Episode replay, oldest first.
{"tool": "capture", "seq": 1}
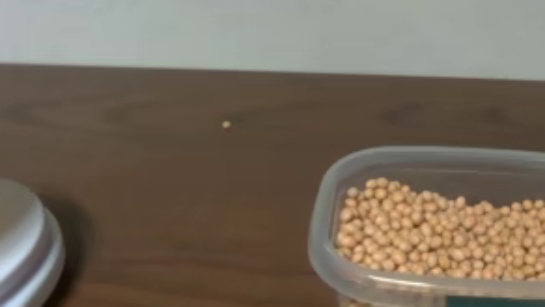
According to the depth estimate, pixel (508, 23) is 56.9 cm from the camera.
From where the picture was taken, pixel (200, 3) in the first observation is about 61.1 cm away.
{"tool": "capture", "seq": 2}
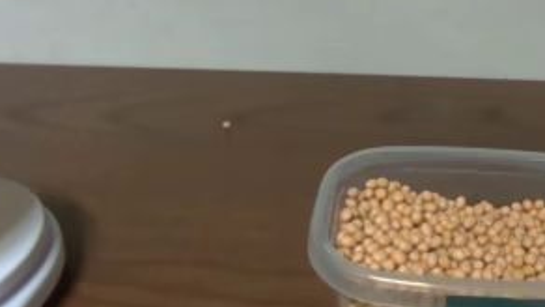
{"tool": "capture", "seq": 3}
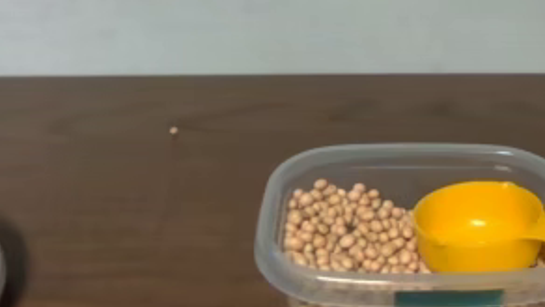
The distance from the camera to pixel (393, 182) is 33.8 cm.
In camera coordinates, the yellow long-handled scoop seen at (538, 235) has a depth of 26.3 cm.
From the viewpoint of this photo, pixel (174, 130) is 53.1 cm away.
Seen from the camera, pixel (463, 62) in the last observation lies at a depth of 60.0 cm.
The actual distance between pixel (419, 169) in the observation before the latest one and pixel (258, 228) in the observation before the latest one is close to 12.2 cm.
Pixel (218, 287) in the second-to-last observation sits 35.9 cm from the camera.
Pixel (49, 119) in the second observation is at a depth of 57.3 cm.
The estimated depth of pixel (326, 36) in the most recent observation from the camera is 60.2 cm.
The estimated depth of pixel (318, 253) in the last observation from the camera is 28.5 cm.
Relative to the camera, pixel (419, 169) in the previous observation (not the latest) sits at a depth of 33.2 cm.
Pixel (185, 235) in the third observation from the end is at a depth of 40.5 cm.
